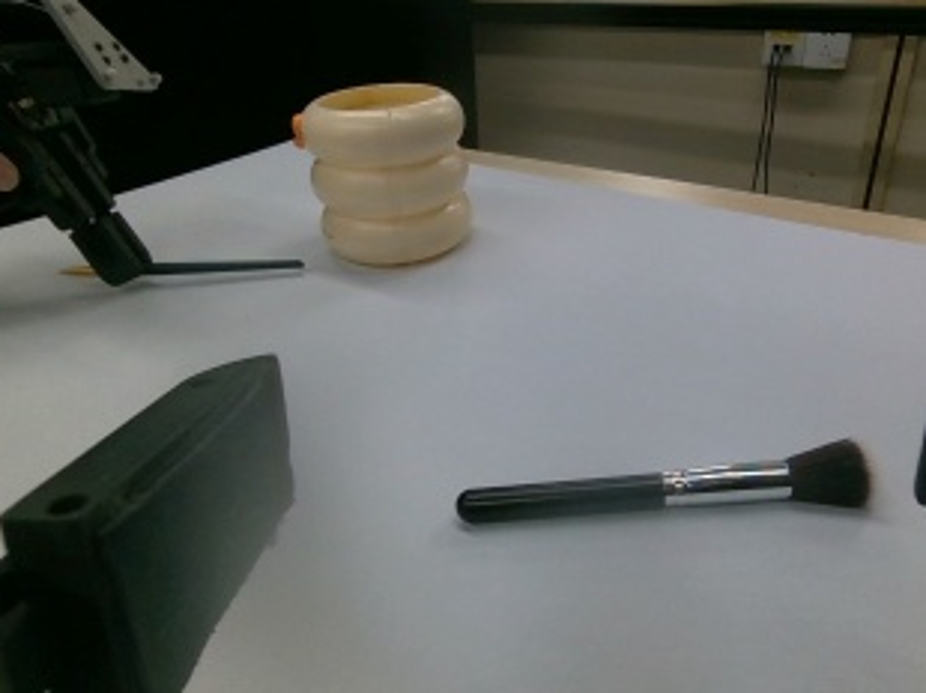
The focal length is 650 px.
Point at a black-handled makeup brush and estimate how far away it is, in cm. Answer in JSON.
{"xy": [822, 476], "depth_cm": 23.2}
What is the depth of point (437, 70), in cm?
143.9
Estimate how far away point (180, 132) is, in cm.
100.1
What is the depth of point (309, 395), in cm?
30.7
